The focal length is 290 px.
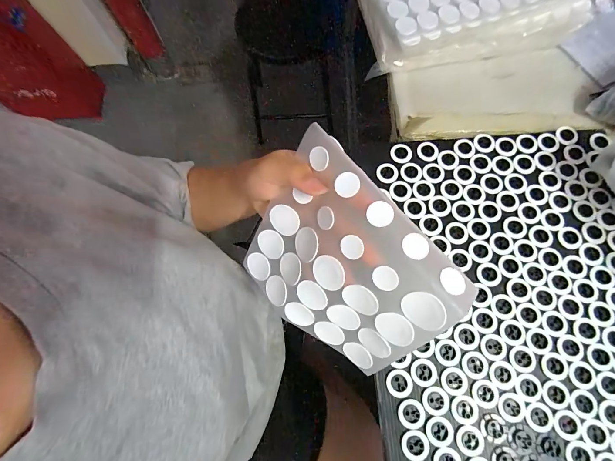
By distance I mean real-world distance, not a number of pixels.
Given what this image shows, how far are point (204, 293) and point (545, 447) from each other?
385 millimetres

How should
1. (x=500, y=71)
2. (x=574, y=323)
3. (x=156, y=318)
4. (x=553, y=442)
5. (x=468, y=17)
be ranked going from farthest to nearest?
(x=500, y=71), (x=468, y=17), (x=574, y=323), (x=553, y=442), (x=156, y=318)

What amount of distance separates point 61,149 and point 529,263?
481mm

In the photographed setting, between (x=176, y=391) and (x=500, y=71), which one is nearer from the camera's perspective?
(x=176, y=391)

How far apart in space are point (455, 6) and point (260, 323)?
510 mm

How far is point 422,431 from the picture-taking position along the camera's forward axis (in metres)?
0.31

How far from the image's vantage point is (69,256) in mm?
209

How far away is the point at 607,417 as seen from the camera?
0.31 meters

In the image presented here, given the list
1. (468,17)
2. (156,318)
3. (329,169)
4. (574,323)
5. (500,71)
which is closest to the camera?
(329,169)

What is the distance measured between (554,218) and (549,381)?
0.636 feet

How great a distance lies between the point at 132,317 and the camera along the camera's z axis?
0.763 feet

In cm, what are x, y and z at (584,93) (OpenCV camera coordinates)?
(40.3, -19.9, 42.2)

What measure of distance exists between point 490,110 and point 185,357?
1.615 ft

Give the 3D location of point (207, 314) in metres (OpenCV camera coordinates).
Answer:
(-0.096, 0.081, 0.282)

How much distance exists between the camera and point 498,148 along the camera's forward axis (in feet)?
1.29

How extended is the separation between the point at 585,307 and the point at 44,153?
21.43 inches

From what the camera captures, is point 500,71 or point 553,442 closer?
point 553,442

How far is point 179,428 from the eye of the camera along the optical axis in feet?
0.79

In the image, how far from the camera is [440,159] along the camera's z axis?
1.291 feet

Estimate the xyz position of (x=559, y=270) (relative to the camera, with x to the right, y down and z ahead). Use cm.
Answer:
(30.3, 4.9, 34.8)

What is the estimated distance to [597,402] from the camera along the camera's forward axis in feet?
1.02

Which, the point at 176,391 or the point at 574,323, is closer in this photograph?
the point at 176,391

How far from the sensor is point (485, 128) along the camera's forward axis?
408 millimetres
